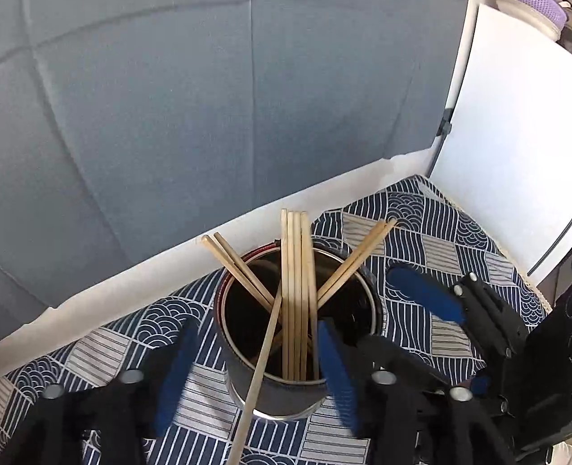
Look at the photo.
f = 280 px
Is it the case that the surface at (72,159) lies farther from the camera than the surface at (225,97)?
no
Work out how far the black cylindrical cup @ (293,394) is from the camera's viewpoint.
14.6 centimeters
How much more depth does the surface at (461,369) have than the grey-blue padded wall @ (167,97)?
5.9 centimeters
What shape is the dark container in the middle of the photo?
Cylindrical
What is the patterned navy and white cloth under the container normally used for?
Covering a surface
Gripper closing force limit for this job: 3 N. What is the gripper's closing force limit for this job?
The closing force limit is 3 N.
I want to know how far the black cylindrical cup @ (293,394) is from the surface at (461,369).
29.0 centimeters
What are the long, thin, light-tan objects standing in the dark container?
Wooden sticks, like chopsticks
